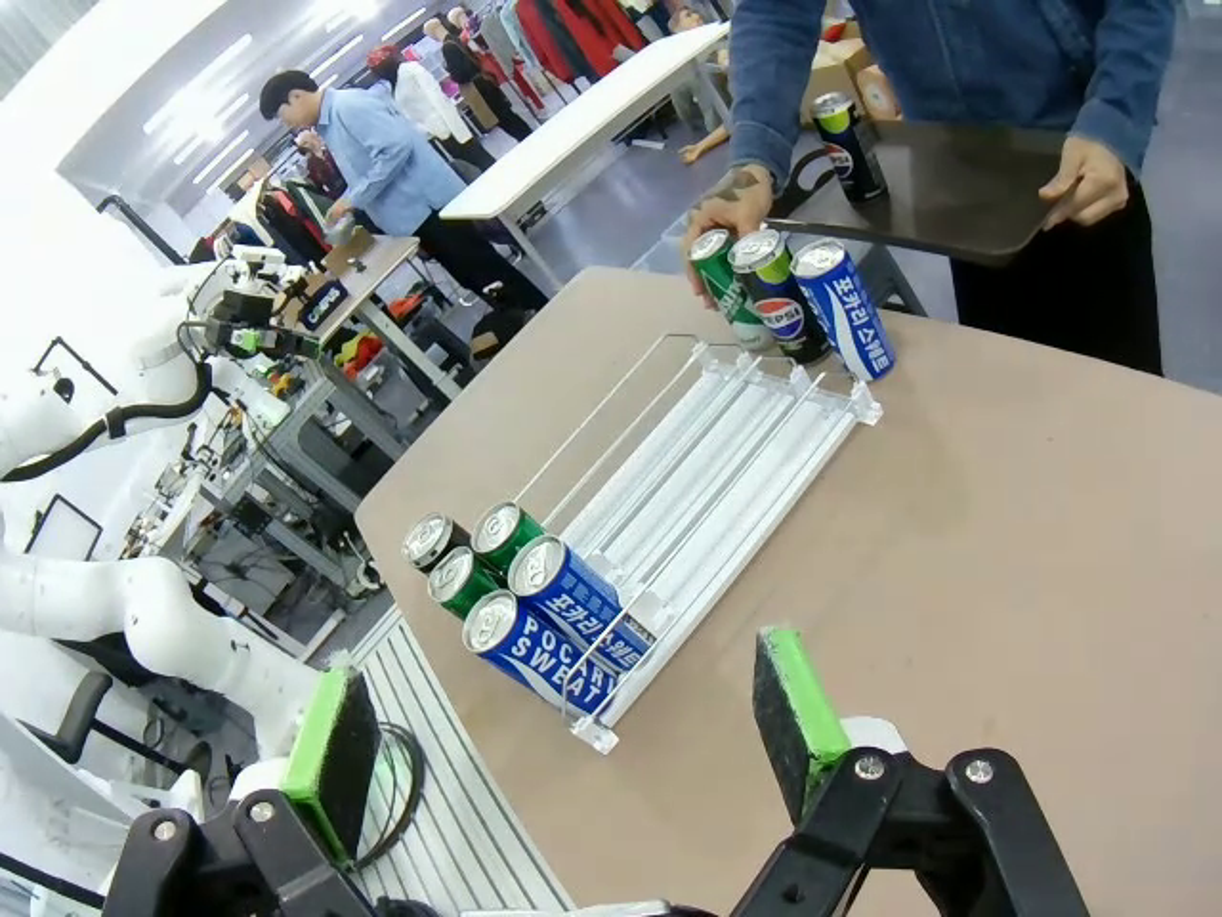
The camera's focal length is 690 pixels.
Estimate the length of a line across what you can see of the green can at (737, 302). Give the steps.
Actual span ≈ 14.1 cm
Edges: (703, 233), (761, 348)
Apparent span = sqrt((761 - 703)^2 + (348 - 233)^2) = 129 px
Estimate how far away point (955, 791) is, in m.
0.088
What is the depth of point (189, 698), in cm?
278.4
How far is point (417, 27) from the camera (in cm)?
415.1
